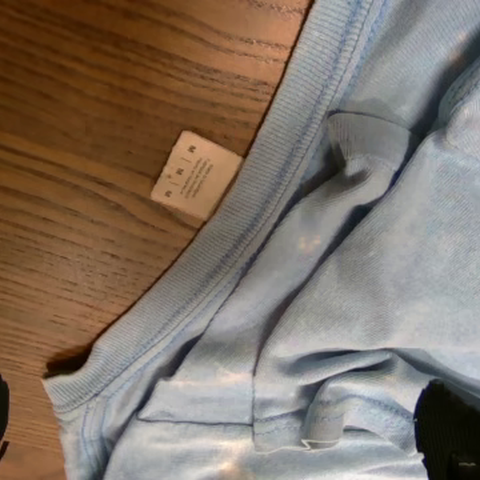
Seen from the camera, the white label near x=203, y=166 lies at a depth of 14.6 cm.
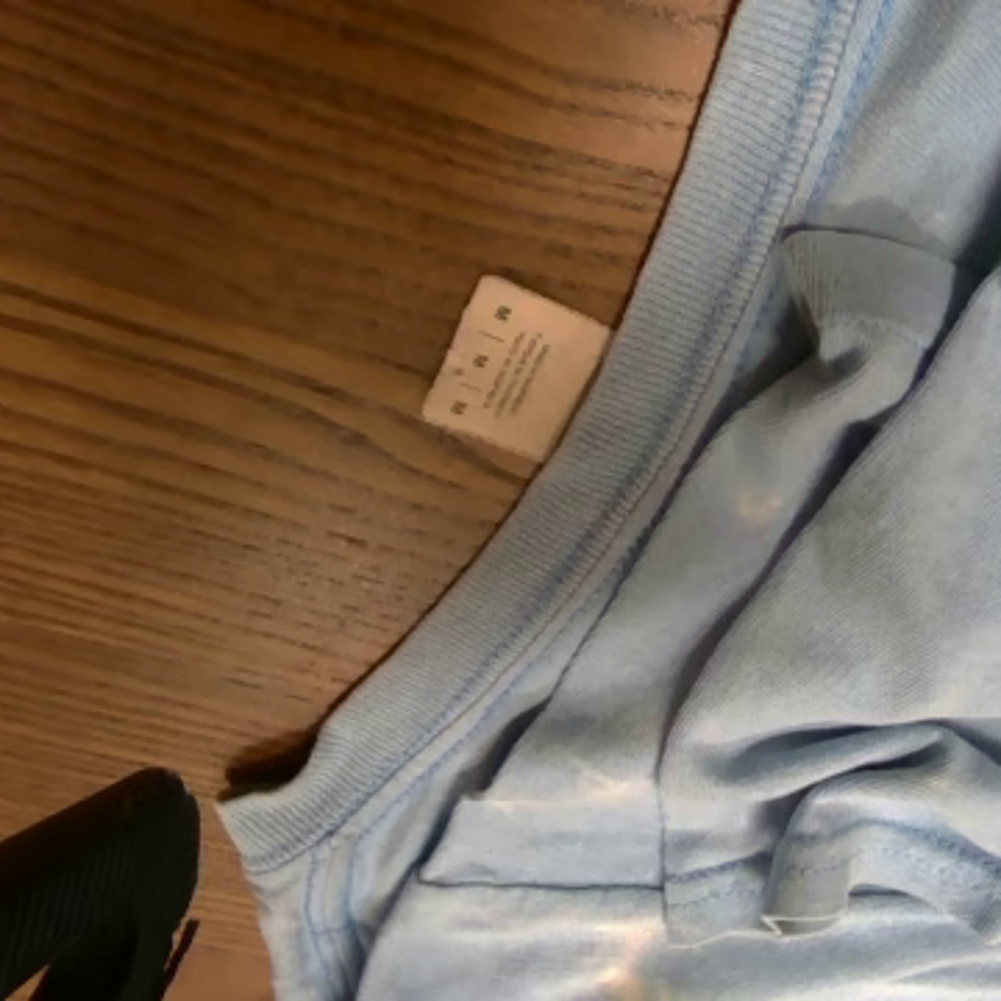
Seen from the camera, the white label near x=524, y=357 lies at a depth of 14.7 cm.
